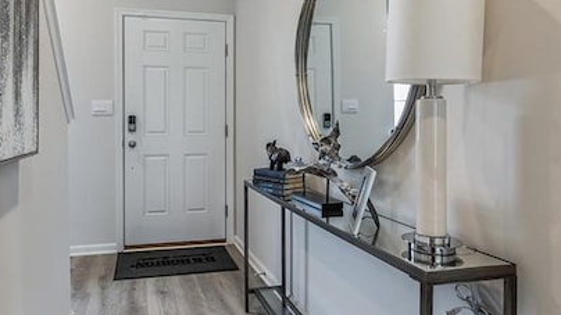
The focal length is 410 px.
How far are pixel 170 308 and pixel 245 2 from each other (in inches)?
94.8

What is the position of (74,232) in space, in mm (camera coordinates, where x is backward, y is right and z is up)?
(-3346, -1744, -635)

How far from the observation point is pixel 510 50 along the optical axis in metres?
1.12

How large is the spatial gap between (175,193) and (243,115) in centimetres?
93

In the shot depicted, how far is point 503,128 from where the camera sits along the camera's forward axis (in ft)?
3.78

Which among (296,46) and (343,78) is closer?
(343,78)

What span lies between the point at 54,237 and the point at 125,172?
1.78m

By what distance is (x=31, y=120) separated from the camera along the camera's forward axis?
1079 millimetres

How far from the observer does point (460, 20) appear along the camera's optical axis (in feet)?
3.41

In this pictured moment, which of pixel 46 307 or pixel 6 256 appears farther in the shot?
pixel 46 307

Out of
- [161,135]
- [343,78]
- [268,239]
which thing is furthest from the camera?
[161,135]

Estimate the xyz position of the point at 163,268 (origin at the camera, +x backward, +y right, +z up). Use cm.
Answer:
(-310, -90, -84)

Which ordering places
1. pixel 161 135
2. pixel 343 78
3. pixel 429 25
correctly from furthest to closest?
1. pixel 161 135
2. pixel 343 78
3. pixel 429 25

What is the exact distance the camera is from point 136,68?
3387 mm

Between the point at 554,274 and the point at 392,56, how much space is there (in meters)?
0.63

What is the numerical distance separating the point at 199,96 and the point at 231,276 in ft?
5.12

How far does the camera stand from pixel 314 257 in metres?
2.25

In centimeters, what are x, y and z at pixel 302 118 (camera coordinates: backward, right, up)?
(-225, 11, 21)

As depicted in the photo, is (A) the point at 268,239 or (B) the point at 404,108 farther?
(A) the point at 268,239

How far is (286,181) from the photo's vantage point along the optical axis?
212cm

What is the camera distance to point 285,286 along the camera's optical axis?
258 cm

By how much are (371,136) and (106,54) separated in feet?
8.41

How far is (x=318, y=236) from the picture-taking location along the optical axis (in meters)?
2.19
